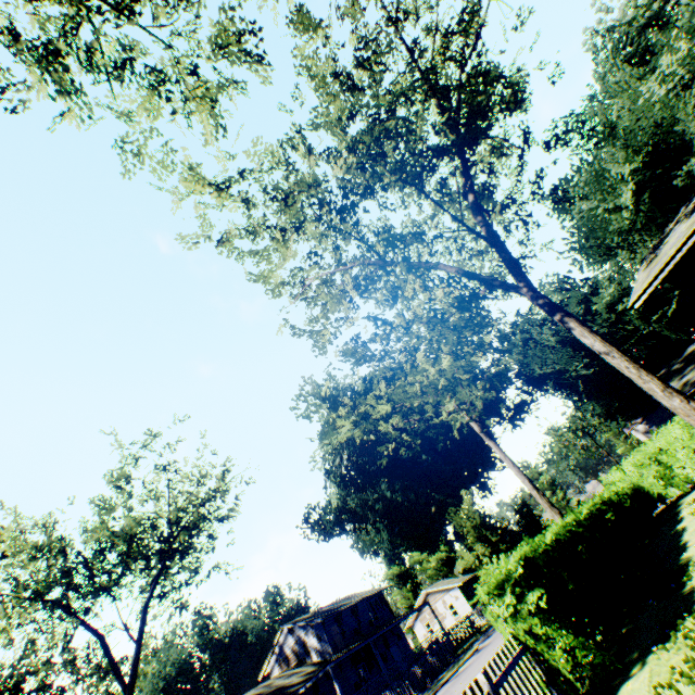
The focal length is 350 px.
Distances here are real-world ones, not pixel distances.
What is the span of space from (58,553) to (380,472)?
28.8m

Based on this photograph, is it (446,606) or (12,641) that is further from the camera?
(446,606)

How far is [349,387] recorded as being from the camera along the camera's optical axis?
152 ft

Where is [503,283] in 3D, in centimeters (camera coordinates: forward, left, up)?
(1455, -653, 266)

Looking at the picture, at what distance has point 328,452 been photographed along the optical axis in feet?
127

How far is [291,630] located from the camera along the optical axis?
119ft

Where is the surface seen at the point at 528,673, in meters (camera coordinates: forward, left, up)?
(6.09, -3.17, -5.72)

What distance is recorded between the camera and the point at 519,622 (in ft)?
21.5

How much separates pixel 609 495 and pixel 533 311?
1450 centimetres

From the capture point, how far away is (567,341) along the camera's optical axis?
154 feet

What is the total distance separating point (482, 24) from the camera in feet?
49.9

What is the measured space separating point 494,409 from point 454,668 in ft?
102

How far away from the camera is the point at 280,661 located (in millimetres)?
36375

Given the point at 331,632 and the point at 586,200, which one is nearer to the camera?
the point at 586,200

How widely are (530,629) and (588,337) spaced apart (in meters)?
9.39

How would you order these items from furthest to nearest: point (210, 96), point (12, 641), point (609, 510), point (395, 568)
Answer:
point (395, 568) > point (12, 641) > point (609, 510) > point (210, 96)

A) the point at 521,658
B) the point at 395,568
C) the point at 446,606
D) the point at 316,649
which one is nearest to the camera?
the point at 521,658

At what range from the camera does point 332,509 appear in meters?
39.3

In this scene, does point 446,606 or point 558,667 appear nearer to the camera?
point 558,667

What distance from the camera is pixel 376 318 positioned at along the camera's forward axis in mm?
14594

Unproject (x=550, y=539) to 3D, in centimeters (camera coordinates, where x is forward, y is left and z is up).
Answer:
(870, -507, -480)

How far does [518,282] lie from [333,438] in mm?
27470

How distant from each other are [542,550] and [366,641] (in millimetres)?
29776
